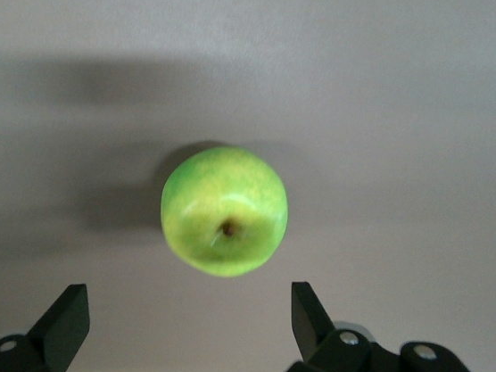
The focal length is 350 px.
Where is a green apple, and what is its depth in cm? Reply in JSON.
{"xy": [225, 212], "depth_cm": 20.1}
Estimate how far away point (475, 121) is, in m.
0.27
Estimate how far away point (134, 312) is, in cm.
28.5
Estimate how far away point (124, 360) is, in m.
0.30
